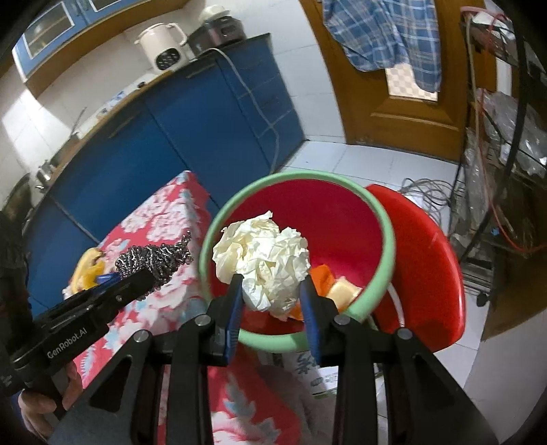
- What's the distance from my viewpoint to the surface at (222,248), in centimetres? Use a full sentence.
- The surface at (222,248) has a depth from the camera of 14.1 cm.
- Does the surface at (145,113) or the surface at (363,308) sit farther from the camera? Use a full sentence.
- Measured from the camera, the farther of the surface at (145,113) and the surface at (363,308) is the surface at (145,113).
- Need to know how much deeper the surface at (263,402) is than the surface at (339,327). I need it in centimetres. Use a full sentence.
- Behind the surface at (339,327), at a greater camera distance, sits the surface at (263,402), by 9.9 cm.
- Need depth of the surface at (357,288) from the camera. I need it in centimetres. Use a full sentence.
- In this image, the depth of the surface at (357,288) is roughly 39.2 cm.
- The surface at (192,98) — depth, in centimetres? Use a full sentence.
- The surface at (192,98) appears at a camera distance of 69.2 cm.
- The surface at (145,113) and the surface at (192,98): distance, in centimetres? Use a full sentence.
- Measured point to point, the surface at (145,113) and the surface at (192,98) are 20.8 cm apart.
